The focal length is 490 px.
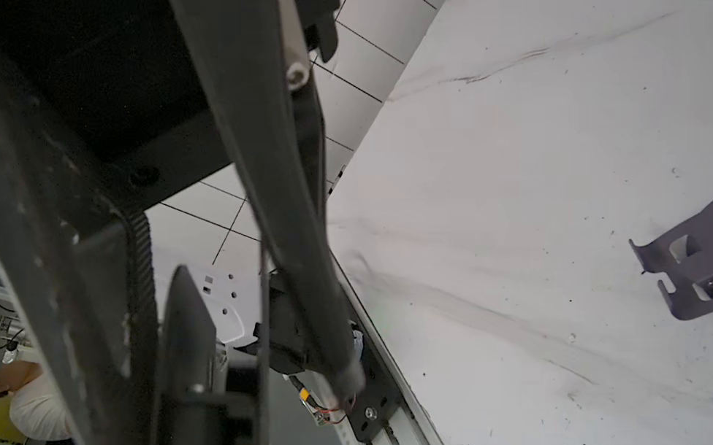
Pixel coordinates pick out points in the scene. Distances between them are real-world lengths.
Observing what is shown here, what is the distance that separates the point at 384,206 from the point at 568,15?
0.845 feet

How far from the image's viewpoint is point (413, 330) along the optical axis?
532 millimetres

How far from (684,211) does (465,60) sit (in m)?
0.30

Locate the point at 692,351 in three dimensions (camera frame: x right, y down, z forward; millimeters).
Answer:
(195, 74, 350)

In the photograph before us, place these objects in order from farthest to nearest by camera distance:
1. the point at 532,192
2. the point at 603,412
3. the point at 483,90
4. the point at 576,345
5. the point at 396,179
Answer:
the point at 396,179 → the point at 483,90 → the point at 532,192 → the point at 576,345 → the point at 603,412

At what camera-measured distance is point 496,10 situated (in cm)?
60.8

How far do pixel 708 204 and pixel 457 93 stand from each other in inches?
11.81

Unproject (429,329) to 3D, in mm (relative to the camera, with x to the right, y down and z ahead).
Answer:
(66, 101, 518)

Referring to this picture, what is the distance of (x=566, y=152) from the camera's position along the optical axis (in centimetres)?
47.0

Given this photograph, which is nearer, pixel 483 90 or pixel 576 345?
pixel 576 345

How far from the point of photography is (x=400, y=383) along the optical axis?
52.2 cm

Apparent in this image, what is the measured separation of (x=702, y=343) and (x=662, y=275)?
0.04m

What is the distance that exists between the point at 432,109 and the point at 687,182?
0.975 feet

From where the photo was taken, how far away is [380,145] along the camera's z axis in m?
0.70

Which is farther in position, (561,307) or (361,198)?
(361,198)

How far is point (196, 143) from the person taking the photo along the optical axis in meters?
0.12

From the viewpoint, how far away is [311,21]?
12.6cm

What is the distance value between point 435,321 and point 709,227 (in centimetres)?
22.9

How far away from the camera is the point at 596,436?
0.37 metres

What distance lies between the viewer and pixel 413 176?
619 mm

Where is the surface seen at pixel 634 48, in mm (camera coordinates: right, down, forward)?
(210, -128, 456)

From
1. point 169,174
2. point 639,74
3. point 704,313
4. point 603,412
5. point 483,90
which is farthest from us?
point 483,90

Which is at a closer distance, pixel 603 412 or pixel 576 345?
pixel 603 412
